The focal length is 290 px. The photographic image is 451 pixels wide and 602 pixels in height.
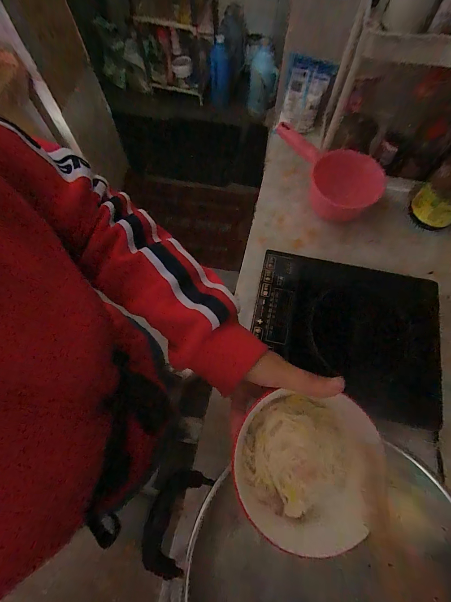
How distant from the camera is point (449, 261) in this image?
62.6 cm

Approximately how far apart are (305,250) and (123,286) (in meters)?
0.503

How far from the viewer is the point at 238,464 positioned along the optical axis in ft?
0.853

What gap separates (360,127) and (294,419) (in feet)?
2.203

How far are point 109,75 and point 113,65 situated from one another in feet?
0.201

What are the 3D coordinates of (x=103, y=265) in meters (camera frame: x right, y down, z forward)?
(-0.118, -0.034, 0.277)

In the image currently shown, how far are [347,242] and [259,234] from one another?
8.08 inches

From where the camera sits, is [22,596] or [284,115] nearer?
[22,596]

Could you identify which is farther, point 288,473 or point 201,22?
point 201,22

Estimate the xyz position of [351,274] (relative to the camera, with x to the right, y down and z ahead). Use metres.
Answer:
(0.256, -0.054, 0.583)

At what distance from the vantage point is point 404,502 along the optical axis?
0.408 metres

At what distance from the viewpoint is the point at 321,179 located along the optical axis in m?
0.650

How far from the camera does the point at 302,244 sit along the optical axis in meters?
0.681

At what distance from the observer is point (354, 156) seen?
2.022ft

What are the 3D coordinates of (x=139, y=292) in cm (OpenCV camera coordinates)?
(-8.5, -0.8, 28.5)

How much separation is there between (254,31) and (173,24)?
453mm

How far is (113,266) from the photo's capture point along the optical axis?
0.903 ft

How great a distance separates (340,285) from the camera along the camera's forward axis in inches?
22.52

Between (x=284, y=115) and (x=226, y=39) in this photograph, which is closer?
(x=284, y=115)

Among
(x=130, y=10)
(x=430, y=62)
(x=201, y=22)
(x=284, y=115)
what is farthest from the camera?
(x=201, y=22)

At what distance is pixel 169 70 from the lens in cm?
177.5

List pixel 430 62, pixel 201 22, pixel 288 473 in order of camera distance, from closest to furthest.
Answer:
pixel 288 473 < pixel 430 62 < pixel 201 22

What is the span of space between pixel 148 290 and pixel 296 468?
0.209 meters
